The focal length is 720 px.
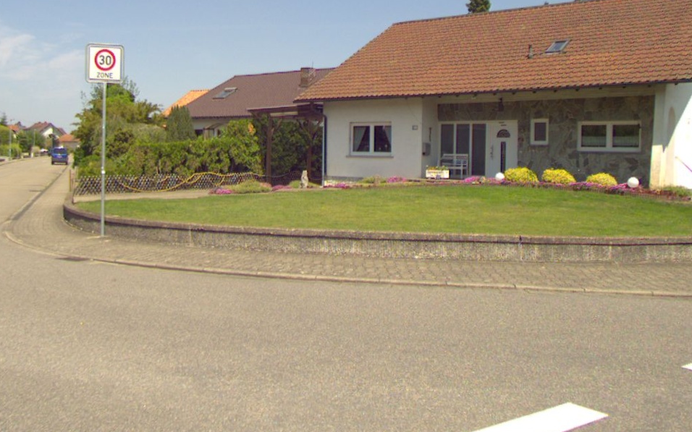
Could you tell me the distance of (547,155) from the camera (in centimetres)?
2621

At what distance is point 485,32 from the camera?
30199mm

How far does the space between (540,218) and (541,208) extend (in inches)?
79.5

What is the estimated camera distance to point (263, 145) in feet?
107

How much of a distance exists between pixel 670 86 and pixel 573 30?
5.87 m

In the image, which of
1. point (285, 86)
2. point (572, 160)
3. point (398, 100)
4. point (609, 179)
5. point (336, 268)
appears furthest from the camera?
point (285, 86)

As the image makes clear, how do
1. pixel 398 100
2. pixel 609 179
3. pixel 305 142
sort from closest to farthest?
pixel 609 179 < pixel 398 100 < pixel 305 142

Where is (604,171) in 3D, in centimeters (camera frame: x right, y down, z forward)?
(770, -135, 2300)

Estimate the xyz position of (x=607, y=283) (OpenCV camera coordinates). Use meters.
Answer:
(3.06, 0.74, 9.15)

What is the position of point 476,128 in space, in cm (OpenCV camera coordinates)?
(483, -321, 2775)

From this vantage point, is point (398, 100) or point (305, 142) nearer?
point (398, 100)

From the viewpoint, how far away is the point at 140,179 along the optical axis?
2693 cm

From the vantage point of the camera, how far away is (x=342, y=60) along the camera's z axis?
106 ft

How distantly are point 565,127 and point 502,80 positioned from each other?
268 centimetres

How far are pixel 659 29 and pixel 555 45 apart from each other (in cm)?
321

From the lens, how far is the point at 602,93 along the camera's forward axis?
2501cm

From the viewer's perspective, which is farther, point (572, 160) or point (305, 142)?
point (305, 142)

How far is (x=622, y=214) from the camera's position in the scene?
18051 mm

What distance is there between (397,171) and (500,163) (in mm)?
3745

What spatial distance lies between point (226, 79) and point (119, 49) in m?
42.1

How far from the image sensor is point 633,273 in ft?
32.3

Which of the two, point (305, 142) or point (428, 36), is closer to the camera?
point (428, 36)

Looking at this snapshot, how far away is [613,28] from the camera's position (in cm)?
2644
